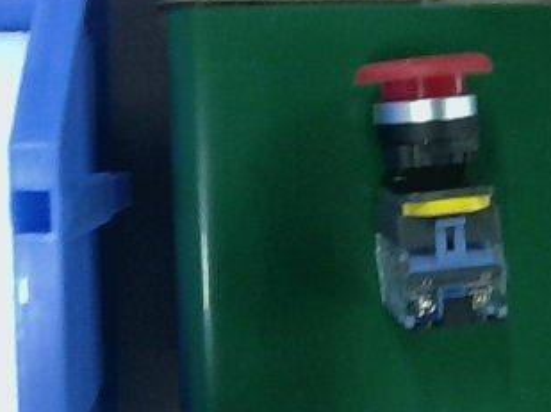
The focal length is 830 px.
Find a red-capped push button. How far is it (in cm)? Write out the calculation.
Position in the image: (425, 77)
Edges: (359, 83), (487, 72)
Size in the image = sqrt((487 - 359)^2 + (83 - 72)^2) = 128 px
Physical size ≈ 4.3 cm
Depth = focal length * physical size / size in the image = 830 * 4.3 / 128 = 27.9 cm
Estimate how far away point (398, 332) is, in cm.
28.1
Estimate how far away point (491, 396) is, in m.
0.28
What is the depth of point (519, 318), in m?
0.28
